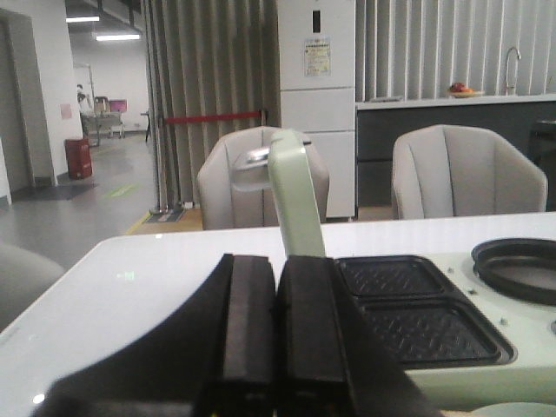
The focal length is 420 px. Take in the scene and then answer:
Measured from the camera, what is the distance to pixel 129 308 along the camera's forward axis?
1.997ft

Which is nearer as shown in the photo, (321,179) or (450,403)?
(450,403)

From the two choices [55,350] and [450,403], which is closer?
[450,403]

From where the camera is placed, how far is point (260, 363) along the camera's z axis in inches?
2.98

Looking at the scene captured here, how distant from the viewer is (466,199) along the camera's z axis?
1.383 metres

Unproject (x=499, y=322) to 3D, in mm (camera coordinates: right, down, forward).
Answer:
(215, 130, 420)

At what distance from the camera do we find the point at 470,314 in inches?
17.19

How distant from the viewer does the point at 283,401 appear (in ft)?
0.234

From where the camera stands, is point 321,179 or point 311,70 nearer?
point 321,179

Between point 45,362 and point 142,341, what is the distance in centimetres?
51.1

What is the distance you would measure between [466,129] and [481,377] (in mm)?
1197

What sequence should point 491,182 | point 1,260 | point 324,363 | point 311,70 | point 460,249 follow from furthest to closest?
point 311,70
point 491,182
point 460,249
point 1,260
point 324,363

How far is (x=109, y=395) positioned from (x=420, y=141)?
1424mm

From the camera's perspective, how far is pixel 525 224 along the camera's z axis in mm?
904

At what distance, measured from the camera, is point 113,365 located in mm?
67

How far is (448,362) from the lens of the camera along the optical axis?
37.0 centimetres

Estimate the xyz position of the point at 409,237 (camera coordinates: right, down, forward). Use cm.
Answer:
(25.9, 9.6, 84.7)

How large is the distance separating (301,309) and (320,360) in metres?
0.015

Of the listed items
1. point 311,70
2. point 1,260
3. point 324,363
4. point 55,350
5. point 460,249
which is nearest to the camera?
point 324,363

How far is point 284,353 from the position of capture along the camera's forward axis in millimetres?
78

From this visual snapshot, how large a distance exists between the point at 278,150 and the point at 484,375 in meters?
0.253

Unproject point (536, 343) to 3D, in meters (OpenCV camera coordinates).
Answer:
(0.231, 0.139, 0.385)
